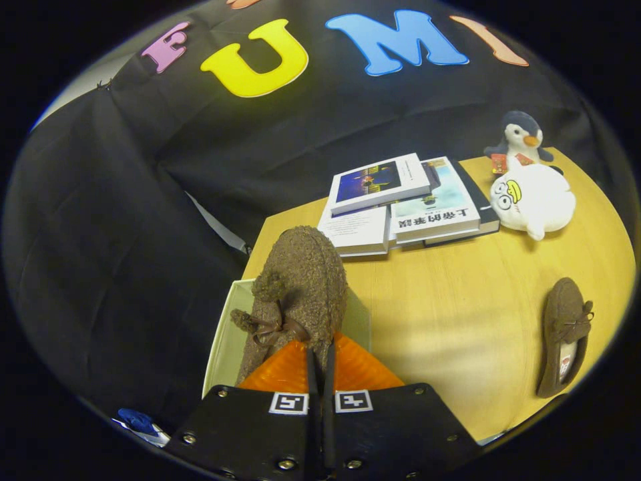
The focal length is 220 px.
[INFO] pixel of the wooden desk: x=455, y=313
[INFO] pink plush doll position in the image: pink plush doll not found
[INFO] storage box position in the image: x=224, y=341
